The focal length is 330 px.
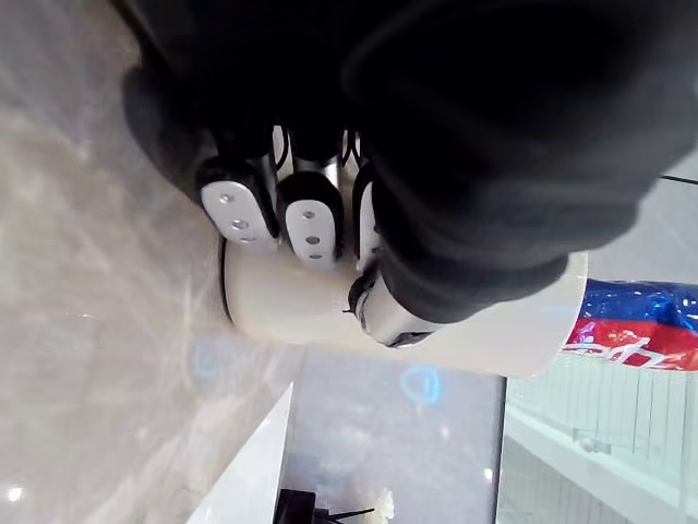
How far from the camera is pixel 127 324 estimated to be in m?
0.078

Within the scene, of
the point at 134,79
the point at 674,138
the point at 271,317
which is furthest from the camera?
the point at 271,317

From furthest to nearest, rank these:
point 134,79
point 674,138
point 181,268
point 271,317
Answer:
point 271,317 → point 181,268 → point 134,79 → point 674,138

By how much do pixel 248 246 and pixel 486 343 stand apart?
0.105 metres

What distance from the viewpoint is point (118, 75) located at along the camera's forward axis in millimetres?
66

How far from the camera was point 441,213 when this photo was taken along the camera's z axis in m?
0.061

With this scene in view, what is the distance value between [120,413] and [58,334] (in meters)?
0.031

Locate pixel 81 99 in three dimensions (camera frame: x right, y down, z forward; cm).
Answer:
(-4.8, -3.0, 5.8)

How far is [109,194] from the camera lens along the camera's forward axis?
0.067m

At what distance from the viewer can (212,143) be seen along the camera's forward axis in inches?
4.15

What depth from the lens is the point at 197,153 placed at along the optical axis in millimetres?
99

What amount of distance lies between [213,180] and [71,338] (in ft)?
0.149

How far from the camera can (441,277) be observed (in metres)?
0.072

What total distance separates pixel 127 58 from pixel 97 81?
0.034ft

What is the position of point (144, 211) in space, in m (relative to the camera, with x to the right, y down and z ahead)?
(-0.051, -0.014, 0.079)

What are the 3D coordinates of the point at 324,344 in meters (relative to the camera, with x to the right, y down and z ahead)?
(-0.015, 0.033, 0.152)

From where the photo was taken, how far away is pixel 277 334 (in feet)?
0.485

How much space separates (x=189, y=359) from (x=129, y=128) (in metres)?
0.075

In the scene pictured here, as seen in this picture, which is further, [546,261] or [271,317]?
[271,317]

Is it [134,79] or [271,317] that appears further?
[271,317]

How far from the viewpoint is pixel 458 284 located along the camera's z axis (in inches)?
2.90

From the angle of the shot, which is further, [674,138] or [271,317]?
[271,317]

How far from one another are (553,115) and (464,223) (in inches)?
0.84
